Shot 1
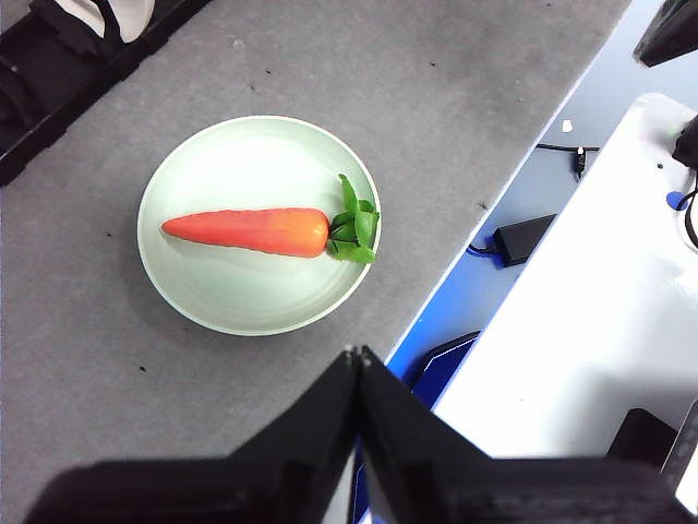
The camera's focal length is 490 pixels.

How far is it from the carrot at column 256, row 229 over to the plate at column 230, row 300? 6.3 cm
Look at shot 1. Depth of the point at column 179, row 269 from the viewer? 41.8 cm
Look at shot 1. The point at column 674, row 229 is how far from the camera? 44.9 cm
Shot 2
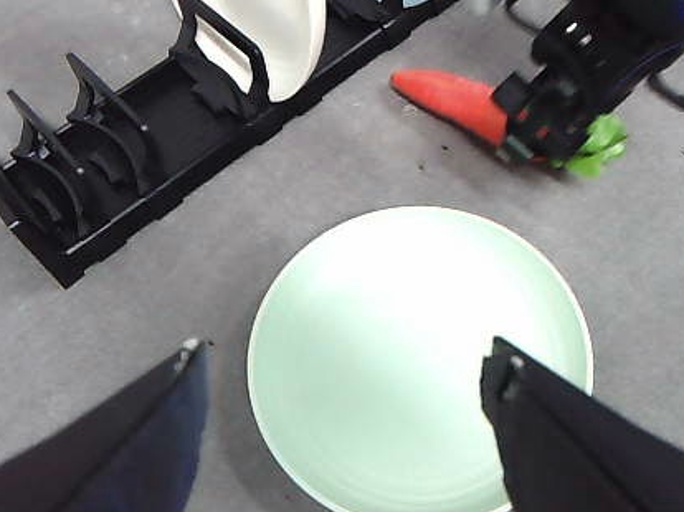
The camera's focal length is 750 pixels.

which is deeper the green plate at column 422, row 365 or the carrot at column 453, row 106 The carrot
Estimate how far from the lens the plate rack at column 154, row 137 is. 57.4 cm
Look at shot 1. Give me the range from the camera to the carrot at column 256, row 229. 40.4 cm
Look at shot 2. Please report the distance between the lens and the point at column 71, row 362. 49.8 cm
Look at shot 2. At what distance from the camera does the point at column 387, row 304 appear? 48.8 cm
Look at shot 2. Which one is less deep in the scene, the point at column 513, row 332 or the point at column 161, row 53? The point at column 513, row 332
